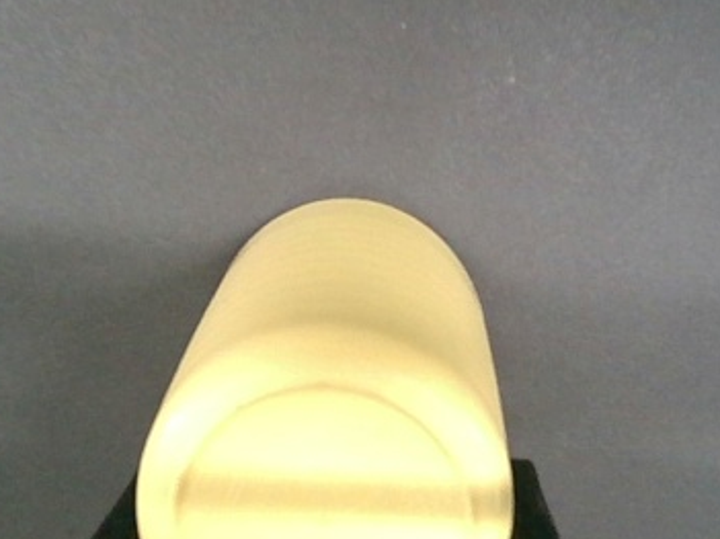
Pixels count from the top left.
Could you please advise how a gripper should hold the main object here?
Grip it gently by its opposite sides.
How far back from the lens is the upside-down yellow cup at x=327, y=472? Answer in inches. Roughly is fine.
The upside-down yellow cup at x=327, y=472 sits 5 in from the camera.
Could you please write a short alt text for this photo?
A pale yellow, rounded object seen up close against a plain grey surface.
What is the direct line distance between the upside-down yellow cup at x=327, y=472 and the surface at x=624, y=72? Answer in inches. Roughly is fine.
A straight line from the upside-down yellow cup at x=327, y=472 to the surface at x=624, y=72 would be 5 in long.
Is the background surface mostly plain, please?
Yes, it's mostly plain.
